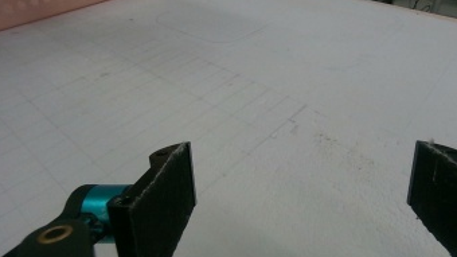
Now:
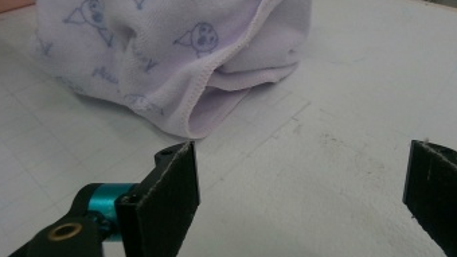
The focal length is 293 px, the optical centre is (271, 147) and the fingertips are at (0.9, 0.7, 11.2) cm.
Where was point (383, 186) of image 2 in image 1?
[373, 180]
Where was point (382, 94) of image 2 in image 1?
[373, 97]
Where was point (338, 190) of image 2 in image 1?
[331, 184]
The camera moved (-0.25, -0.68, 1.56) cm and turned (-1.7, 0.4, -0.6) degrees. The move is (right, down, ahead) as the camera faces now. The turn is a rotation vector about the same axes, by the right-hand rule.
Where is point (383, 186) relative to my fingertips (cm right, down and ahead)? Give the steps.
Same point in image 1: (373, 180)
Lens distortion: small
With the camera's turn undone = (373, 180) rotated by (1.7, -0.4, 0.6) degrees = (370, 172)
Parallax in y = 172 - 186 = -14 px
Pixels from centre = 172 - 147 = 25 px
Depth = (focal length × move down - pixels from centre × move ahead) / parallax = (293 × (-0.68) - 25 × 1.56) / (-14) = (-199.24 - 39) / (-14) = -238.24 / (-14) = 17.0 cm
Right of the camera = (x - centre x) × depth / focal length = (383 - 271) × 17.0 / 293 = 6.5 cm
Down from the camera = (y - centre y) × depth / focal length = (186 - 147) × 17.0 / 293 = 2.3 cm
From the fingertips = (right, down, depth) - fingertips = (6.5, 2.3, 17.0) - (0.9, 0.7, 11.2) = (5.6, 1.6, 5.8) cm
If I closed now, would that point be between the fingertips? no
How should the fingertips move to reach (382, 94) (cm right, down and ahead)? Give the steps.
Same point in image 1: (373, 97)
Lens distortion: small
With the camera's turn undone = (373, 97) rotated by (1.7, -0.4, 0.6) degrees = (372, 89)
Parallax in x = 372 - 382 = -10 px
Pixels from centre = 372 - 271 = 101 px
Depth = (focal length × move right - pixels from centre × move ahead) / parallax = (293 × (-0.25) - 101 × 1.56) / (-10) = (-73.25 - 157.56) / (-10) = -230.81 / (-10) = 23.1 cm
Right of the camera = (x - centre x) × depth / focal length = (382 - 271) × 23.1 / 293 = 8.8 cm
Down from the camera = (y - centre y) × depth / focal length = (94 - 147) × 23.1 / 293 = -4.2 cm
From the fingertips = (right, down, depth) - fingertips = (8.8, -4.2, 23.1) - (0.9, 0.7, 11.2) = (7.9, -4.9, 11.9) cm
If I closed now, would that point be between the fingertips? no
